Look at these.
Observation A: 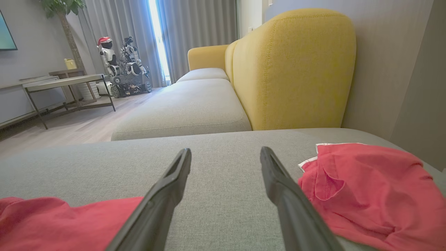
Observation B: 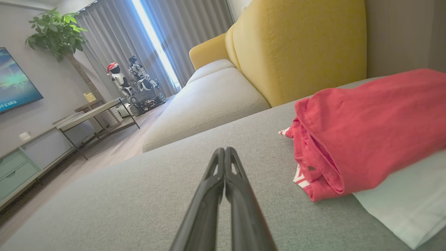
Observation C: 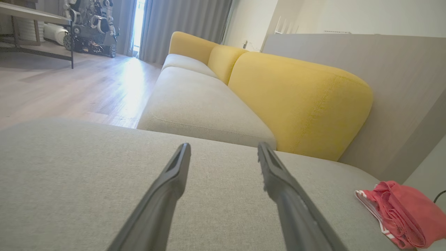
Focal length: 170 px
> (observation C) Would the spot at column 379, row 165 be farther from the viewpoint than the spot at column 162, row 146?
yes
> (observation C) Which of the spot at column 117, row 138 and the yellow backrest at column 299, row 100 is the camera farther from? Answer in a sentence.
Looking at the spot at column 117, row 138 and the yellow backrest at column 299, row 100, the one further back is the yellow backrest at column 299, row 100.
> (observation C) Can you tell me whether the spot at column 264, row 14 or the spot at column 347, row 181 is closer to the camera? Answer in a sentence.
Of the spot at column 264, row 14 and the spot at column 347, row 181, nearest the camera position is the spot at column 347, row 181.
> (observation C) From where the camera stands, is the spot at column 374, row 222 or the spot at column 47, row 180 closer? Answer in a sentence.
In the comparison between the spot at column 374, row 222 and the spot at column 47, row 180, the closer to the camera is the spot at column 47, row 180.
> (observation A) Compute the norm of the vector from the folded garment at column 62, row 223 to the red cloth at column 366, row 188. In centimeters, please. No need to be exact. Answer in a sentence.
A straight line from the folded garment at column 62, row 223 to the red cloth at column 366, row 188 would be 35 centimeters long.
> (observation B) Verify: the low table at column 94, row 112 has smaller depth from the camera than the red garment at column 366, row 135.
no
